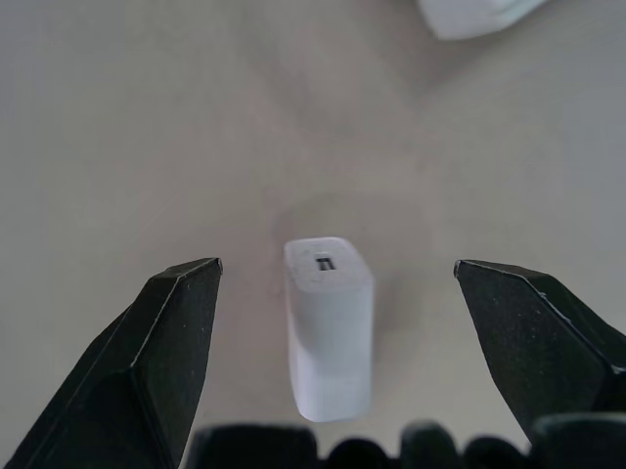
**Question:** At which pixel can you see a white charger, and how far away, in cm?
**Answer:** (331,338), 10.6 cm

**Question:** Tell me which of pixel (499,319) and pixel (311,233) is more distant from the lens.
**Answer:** pixel (311,233)

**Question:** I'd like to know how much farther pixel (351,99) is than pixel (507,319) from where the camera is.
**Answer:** roughly 3.8 cm

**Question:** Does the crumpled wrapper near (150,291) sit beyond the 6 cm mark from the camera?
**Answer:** not in this picture

